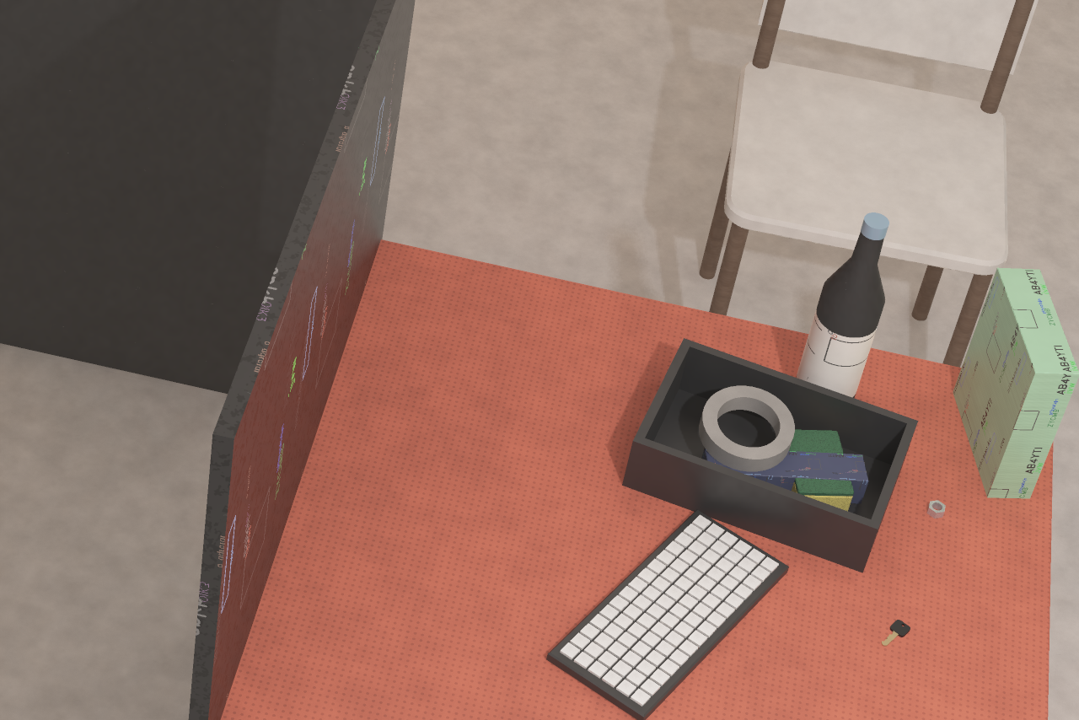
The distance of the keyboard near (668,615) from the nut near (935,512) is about 0.4 m.
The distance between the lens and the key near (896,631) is 2.9 m.
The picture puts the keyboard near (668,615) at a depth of 2.9 m.
